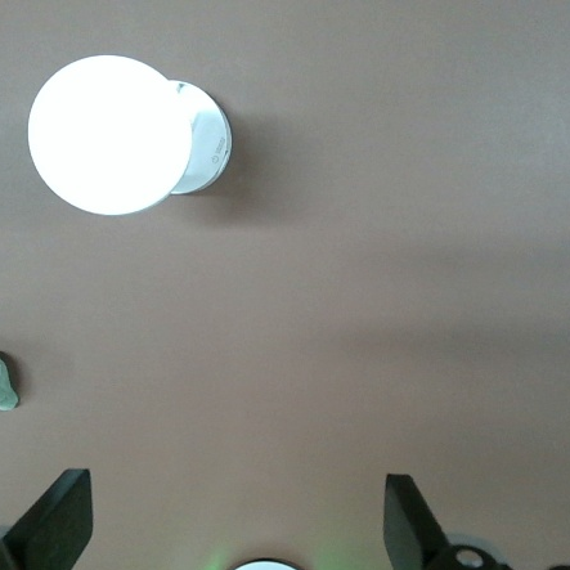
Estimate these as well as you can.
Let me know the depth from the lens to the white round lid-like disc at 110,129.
~35.4cm

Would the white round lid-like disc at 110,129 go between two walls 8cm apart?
Nope

